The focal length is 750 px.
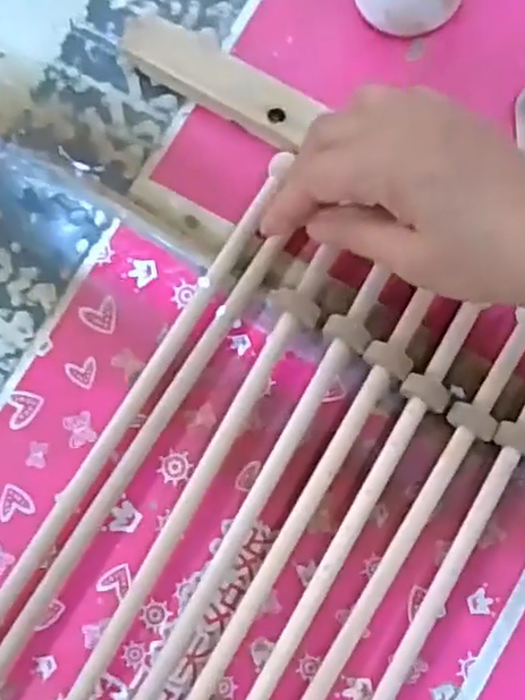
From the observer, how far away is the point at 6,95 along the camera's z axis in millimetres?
472

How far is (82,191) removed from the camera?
45.2 cm

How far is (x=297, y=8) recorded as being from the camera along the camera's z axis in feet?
1.540

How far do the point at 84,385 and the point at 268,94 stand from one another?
18.9 centimetres

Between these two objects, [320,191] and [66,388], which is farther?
[66,388]

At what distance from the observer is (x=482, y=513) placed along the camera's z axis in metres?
0.367

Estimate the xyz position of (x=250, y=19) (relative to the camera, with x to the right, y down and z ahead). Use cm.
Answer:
(-0.6, -19.1, 47.2)

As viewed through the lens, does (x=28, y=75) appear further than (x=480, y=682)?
Yes

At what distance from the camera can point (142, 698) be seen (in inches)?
14.53

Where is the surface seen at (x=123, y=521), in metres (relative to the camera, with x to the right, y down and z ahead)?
(-0.075, 0.093, 0.400)

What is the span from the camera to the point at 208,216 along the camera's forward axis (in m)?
0.442

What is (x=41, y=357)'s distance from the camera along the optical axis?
43.1 centimetres

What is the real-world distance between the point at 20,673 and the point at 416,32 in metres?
0.412

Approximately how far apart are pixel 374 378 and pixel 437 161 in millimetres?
125

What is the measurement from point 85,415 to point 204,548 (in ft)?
0.324

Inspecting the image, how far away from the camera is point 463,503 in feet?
1.252

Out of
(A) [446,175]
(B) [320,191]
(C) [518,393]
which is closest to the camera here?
(A) [446,175]

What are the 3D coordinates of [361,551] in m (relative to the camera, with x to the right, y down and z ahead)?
(0.052, 0.107, 0.382)

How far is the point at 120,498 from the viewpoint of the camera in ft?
1.318

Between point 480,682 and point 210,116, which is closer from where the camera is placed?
point 480,682

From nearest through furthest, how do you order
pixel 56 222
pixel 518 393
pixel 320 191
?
pixel 320 191, pixel 518 393, pixel 56 222

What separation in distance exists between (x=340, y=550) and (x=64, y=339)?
7.62 inches

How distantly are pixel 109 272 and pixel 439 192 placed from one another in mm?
207
